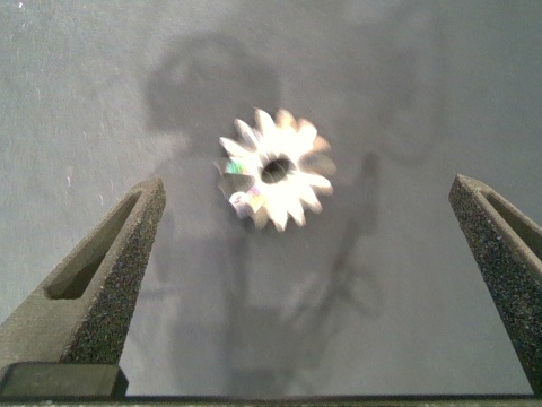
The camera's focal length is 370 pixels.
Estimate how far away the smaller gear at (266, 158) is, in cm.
16.5
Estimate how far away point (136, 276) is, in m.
0.100
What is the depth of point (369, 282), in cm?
22.0
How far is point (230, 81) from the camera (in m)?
0.172
